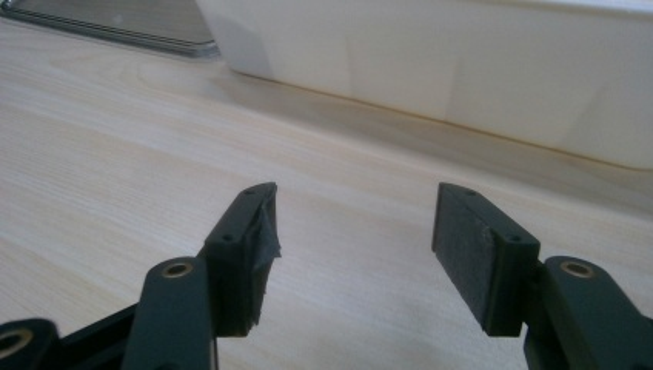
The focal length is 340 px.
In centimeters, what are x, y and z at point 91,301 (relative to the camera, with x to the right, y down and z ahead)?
(-11.0, 5.5, 15.6)

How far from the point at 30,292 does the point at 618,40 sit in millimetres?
271

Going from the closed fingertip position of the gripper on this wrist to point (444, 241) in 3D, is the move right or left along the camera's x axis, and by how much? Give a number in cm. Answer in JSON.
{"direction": "right", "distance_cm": 2.4}

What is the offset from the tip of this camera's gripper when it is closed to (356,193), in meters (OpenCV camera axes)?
(0.007, -0.002, 0.058)

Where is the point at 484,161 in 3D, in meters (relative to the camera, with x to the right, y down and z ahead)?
(0.081, -0.012, 0.172)

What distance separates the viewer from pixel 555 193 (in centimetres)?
15.6

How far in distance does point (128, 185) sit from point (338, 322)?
0.145 meters

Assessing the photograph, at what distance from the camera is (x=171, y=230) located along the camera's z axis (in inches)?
6.81

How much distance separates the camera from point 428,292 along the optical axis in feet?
0.456

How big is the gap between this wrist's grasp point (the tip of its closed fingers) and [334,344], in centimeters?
6.1

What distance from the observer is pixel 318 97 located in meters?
0.217

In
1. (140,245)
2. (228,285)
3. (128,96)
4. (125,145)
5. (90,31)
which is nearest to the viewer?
(228,285)

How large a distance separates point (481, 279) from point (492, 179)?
105 mm

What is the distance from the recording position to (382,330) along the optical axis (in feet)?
0.437

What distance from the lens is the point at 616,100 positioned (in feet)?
0.440

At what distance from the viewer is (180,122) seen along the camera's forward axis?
0.220m

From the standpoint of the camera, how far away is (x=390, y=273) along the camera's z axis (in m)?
0.145

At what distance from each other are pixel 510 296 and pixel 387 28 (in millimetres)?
130

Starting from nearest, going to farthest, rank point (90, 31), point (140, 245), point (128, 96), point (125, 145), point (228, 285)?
point (228, 285), point (140, 245), point (125, 145), point (128, 96), point (90, 31)

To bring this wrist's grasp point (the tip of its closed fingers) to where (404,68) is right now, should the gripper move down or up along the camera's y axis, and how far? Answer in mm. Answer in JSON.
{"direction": "up", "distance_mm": 66}

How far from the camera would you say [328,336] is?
0.134 metres

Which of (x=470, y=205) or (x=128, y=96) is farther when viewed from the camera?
(x=128, y=96)

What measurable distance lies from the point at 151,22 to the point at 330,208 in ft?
0.865

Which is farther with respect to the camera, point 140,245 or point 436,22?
point 140,245

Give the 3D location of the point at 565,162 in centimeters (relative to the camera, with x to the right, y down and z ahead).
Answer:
(11.9, -1.1, 16.5)

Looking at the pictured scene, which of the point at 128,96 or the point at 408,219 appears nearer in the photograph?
the point at 408,219

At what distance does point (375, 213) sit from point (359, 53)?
85 millimetres
